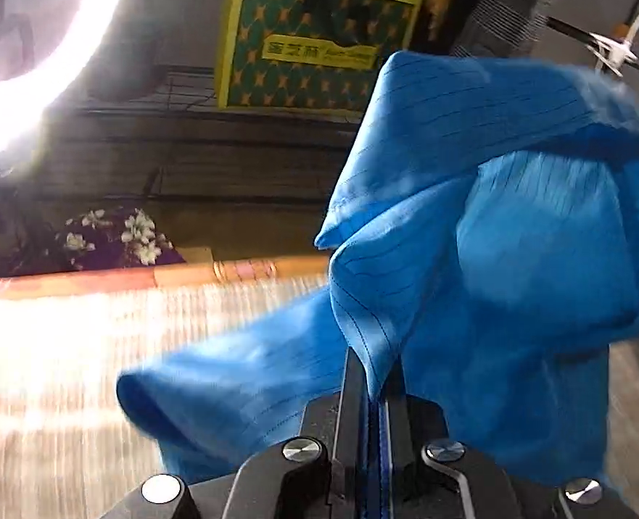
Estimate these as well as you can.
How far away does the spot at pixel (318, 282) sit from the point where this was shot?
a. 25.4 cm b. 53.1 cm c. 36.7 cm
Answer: c. 36.7 cm
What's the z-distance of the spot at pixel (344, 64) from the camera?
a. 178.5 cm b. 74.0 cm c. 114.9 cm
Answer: b. 74.0 cm
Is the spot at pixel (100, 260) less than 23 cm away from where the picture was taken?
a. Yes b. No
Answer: b. No
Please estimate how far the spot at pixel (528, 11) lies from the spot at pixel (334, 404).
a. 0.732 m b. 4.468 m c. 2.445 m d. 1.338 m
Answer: a. 0.732 m
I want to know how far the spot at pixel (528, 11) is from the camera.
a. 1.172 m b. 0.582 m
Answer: b. 0.582 m
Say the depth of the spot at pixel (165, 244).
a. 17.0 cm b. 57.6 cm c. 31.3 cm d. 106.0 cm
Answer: b. 57.6 cm
